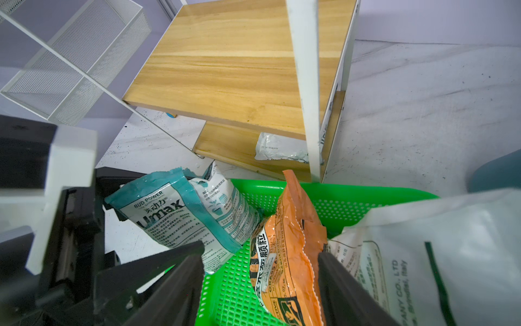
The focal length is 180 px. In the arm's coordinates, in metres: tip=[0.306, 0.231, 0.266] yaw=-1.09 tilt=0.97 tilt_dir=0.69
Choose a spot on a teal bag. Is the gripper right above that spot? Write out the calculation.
Teal bag: at (183, 214)
Where the gripper would land: (287, 262)
Offset right in the image ≈ -0.120 m
Offset up in the image ≈ 0.047 m
Image right, in the arm's axes = (cos(yaw), sin(yaw)) = (cos(-1.09), sin(-1.09)) = (0.462, -0.887)
Image up, in the arm's axes = (-sin(yaw), cos(yaw)) = (0.887, 0.462)
Move = offset right * image right + offset up * image up = -0.120 * (0.462, -0.887) + 0.047 * (0.887, 0.462) = (-0.014, 0.128) m
Target = tip + move = (0.306, 0.231) + (-0.014, 0.128) = (0.292, 0.359) m
Distance to move = sqrt((-0.014)^2 + 0.128^2) = 0.129 m
Lined up (within 0.02 m)? 0.129 >= 0.02, so no
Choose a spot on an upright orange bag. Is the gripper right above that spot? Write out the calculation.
Upright orange bag: at (287, 253)
Where the gripper would land: (287, 262)
Offset right in the image ≈ 0.001 m
Offset up in the image ≈ 0.008 m
Image right, in the arm's axes = (cos(yaw), sin(yaw)) = (cos(-1.09), sin(-1.09)) = (0.462, -0.887)
Image up, in the arm's axes = (-sin(yaw), cos(yaw)) = (0.887, 0.462)
Move = offset right * image right + offset up * image up = 0.001 * (0.462, -0.887) + 0.008 * (0.887, 0.462) = (0.008, 0.003) m
Target = tip + move = (0.306, 0.231) + (0.008, 0.003) = (0.314, 0.234) m
Distance to move = sqrt(0.008^2 + 0.003^2) = 0.009 m
Lined up (within 0.02 m)? 0.009 < 0.02, so yes
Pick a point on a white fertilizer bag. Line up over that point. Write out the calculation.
White fertilizer bag: at (279, 147)
Where the gripper would land: (287, 262)
Offset right in the image ≈ -0.015 m
Offset up in the image ≈ 0.168 m
Image right, in the arm's axes = (cos(yaw), sin(yaw)) = (cos(-1.09), sin(-1.09)) = (0.462, -0.887)
Image up, in the arm's axes = (-sin(yaw), cos(yaw)) = (0.887, 0.462)
Move = offset right * image right + offset up * image up = -0.015 * (0.462, -0.887) + 0.168 * (0.887, 0.462) = (0.142, 0.091) m
Target = tip + move = (0.306, 0.231) + (0.142, 0.091) = (0.448, 0.322) m
Distance to move = sqrt(0.142^2 + 0.091^2) = 0.169 m
Lined up before the move (within 0.02 m)? 0.169 >= 0.02, so no
